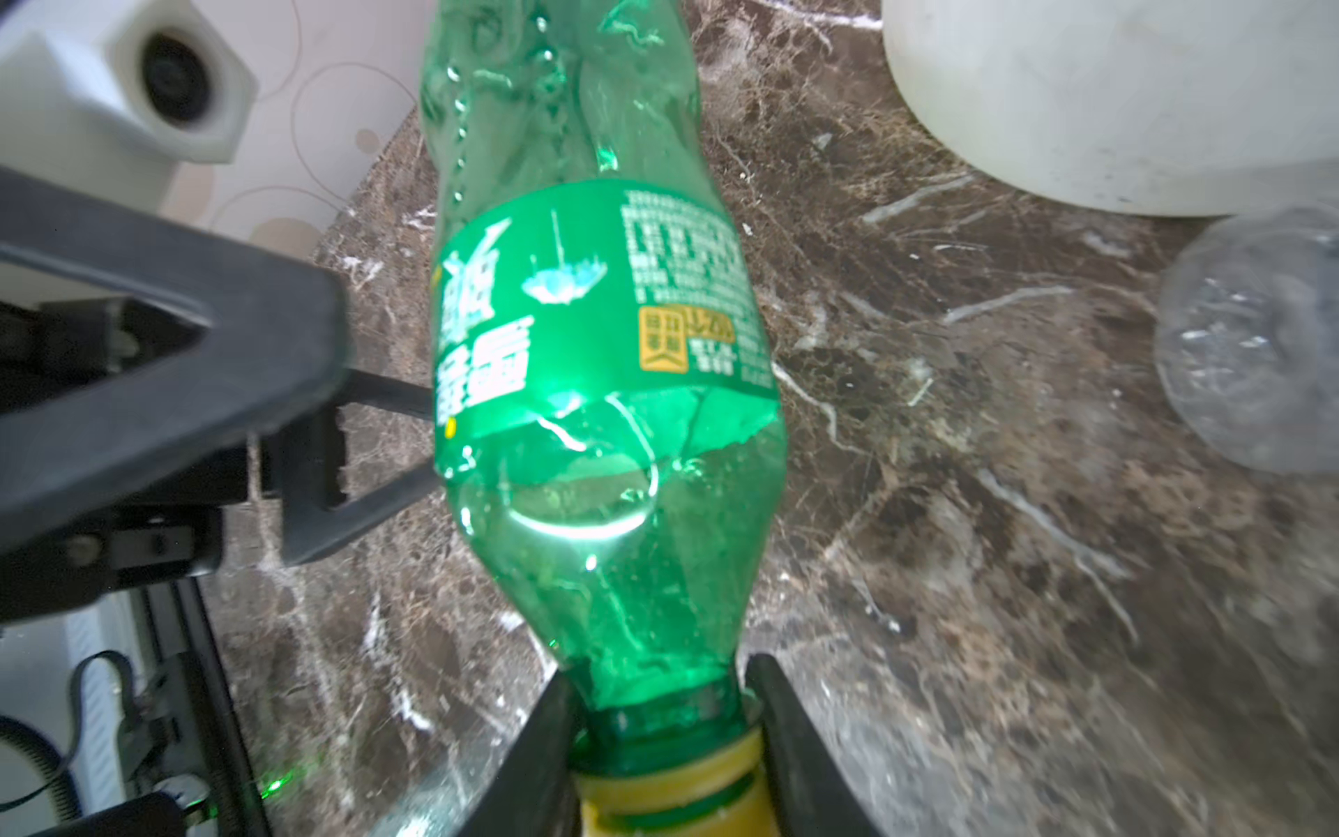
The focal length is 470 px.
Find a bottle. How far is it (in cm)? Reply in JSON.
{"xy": [611, 431], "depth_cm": 6.2}
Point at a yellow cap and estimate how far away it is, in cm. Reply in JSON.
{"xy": [671, 789], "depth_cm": 6.1}
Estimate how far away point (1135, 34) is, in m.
0.114
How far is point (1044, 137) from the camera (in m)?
0.153
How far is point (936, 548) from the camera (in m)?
0.165
